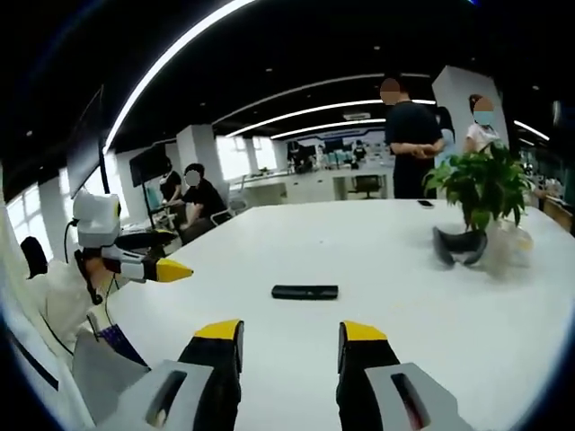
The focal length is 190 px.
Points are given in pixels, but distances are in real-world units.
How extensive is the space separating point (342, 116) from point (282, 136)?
1796 mm

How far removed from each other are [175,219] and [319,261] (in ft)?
6.989

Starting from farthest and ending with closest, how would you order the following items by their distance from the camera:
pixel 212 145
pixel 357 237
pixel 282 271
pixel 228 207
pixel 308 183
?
1. pixel 212 145
2. pixel 308 183
3. pixel 228 207
4. pixel 357 237
5. pixel 282 271

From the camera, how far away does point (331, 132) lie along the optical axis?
15.230 ft

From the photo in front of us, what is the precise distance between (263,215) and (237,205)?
1809mm

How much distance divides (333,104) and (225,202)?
10.699 ft

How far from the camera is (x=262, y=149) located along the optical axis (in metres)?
4.985

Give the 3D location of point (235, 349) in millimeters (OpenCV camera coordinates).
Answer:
(-25, 58, 76)

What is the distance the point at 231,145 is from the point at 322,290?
4.886m

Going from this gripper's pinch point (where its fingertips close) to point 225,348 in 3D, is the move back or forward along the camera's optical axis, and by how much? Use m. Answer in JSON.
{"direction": "back", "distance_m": 0.054}

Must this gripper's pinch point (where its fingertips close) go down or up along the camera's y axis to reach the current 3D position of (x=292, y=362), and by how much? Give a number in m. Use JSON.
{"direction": "down", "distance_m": 0.155}

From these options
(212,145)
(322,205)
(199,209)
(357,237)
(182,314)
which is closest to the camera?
(182,314)

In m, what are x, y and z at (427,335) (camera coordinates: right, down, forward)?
(0.236, 0.179, 0.221)

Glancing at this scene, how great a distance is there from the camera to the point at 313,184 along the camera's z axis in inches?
107.82

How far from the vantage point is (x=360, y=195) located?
3.392m

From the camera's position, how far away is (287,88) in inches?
109.86

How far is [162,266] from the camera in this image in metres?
0.196

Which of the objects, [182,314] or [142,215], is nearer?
[182,314]

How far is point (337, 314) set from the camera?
33.3cm

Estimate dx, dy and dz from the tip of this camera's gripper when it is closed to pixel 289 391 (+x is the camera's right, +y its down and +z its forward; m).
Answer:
(-0.009, 0.175, 0.072)

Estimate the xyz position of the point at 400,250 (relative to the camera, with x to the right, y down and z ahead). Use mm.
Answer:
(329, 60, 487)

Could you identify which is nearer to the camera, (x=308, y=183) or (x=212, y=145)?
(x=308, y=183)

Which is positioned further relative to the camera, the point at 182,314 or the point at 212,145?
the point at 212,145

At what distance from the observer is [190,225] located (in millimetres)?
2000

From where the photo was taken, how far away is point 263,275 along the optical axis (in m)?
0.516

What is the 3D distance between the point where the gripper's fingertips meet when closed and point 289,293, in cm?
29.2

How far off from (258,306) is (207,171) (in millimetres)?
3926
